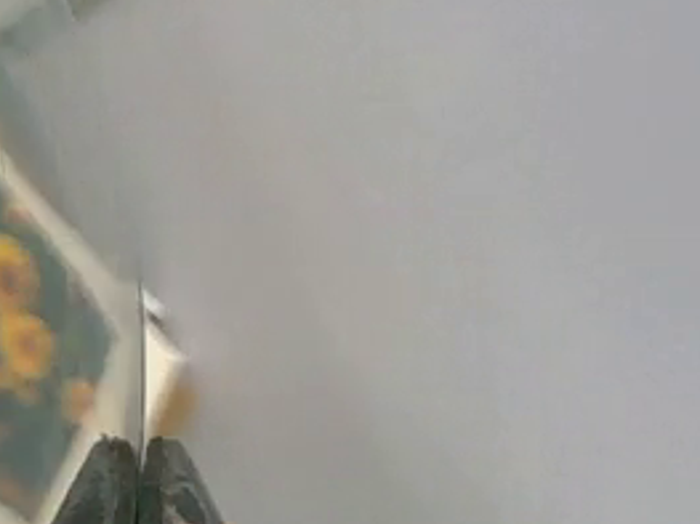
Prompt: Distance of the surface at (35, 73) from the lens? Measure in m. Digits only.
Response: 1.024

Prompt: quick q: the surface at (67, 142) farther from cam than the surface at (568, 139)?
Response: yes

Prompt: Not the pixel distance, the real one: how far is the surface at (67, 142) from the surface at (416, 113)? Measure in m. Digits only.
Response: 0.325

